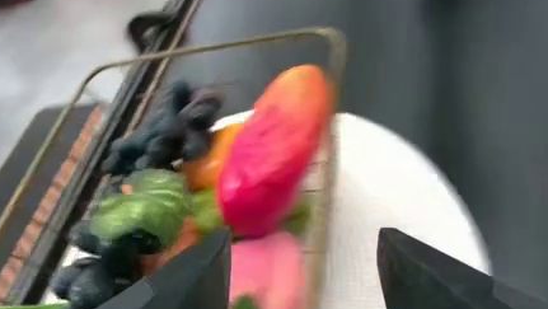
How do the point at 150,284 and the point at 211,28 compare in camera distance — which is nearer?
the point at 150,284

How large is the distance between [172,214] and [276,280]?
7.7 cm

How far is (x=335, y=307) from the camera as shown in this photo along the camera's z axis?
0.292m

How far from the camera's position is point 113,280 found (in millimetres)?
242

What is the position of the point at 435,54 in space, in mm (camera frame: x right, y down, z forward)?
(157, -98, 408)

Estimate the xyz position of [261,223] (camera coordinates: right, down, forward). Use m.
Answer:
(-0.008, 0.043, 0.254)

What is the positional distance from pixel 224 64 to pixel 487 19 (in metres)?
0.289

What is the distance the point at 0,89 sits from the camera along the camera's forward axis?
8.283 ft

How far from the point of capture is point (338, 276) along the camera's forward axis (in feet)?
1.001

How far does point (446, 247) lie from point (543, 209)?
72 millimetres

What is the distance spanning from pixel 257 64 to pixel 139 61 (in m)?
0.175

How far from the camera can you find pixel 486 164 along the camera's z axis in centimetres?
32.2

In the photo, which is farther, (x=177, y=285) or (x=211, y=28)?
(x=211, y=28)

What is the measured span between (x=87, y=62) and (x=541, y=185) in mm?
2490

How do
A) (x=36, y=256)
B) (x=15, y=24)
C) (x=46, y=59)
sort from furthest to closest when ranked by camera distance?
1. (x=15, y=24)
2. (x=46, y=59)
3. (x=36, y=256)

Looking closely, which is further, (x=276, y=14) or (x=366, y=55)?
(x=276, y=14)

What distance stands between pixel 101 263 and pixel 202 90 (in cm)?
15.5

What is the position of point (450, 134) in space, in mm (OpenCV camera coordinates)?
(149, -17, 349)

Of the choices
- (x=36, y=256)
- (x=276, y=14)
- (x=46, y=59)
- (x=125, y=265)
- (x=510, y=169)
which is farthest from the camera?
(x=46, y=59)

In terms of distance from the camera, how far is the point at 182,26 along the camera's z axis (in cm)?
59.7

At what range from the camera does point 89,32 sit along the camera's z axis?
8.507 ft

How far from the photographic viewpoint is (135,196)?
26.1 cm

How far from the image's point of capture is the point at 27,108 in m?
2.285
